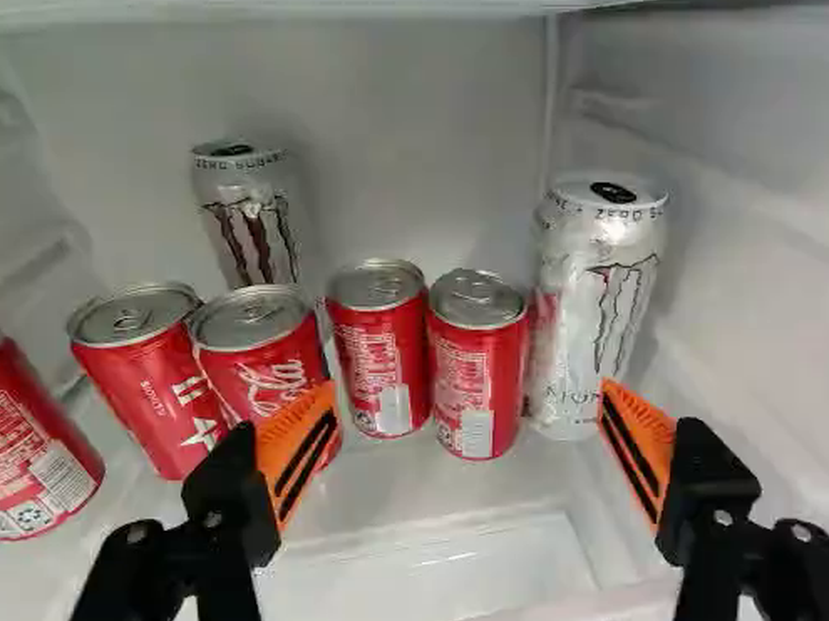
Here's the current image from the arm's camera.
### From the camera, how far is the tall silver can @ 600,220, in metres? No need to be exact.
0.18 metres

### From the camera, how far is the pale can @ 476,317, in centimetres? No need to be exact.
20 centimetres

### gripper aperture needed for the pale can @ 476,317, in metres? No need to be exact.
0.05 metres

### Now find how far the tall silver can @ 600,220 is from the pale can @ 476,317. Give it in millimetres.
73 millimetres

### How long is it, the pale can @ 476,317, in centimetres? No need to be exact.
11 centimetres

